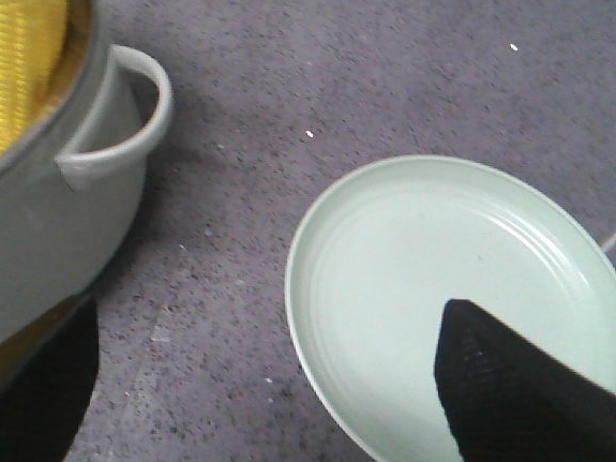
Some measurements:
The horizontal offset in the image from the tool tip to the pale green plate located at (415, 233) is 4 inches to the right.
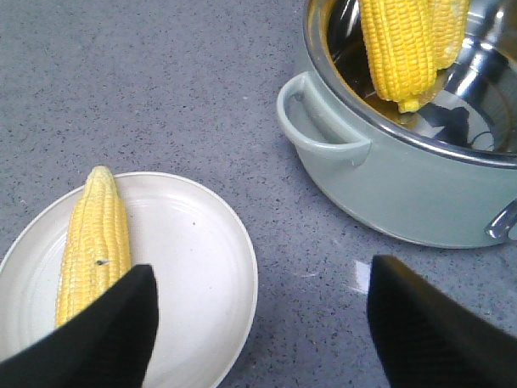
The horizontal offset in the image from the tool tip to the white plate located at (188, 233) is 2 inches to the left.
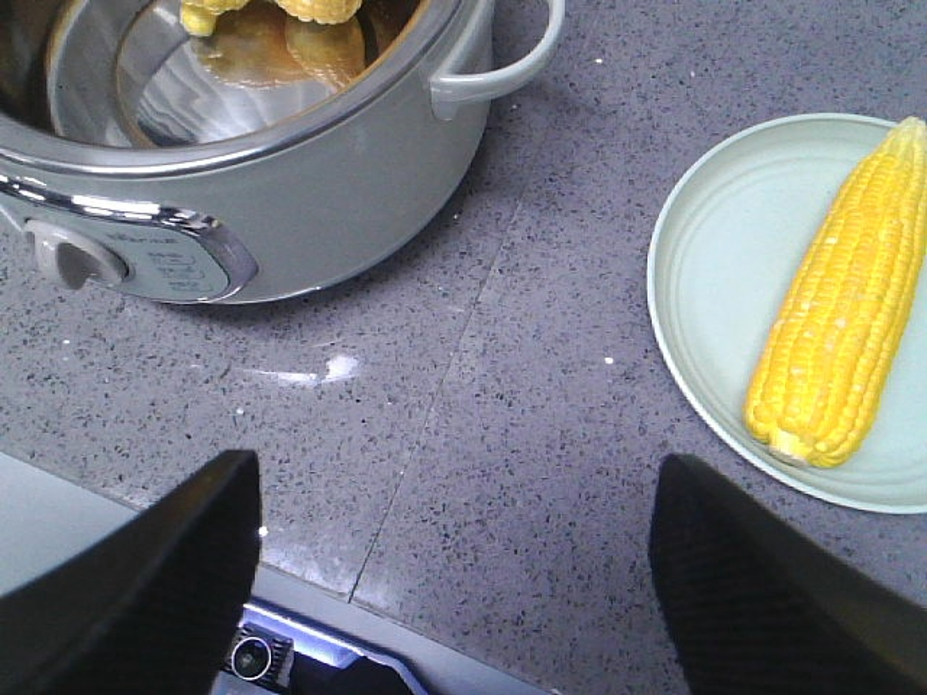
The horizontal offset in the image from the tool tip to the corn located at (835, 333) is 6 inches to the right.
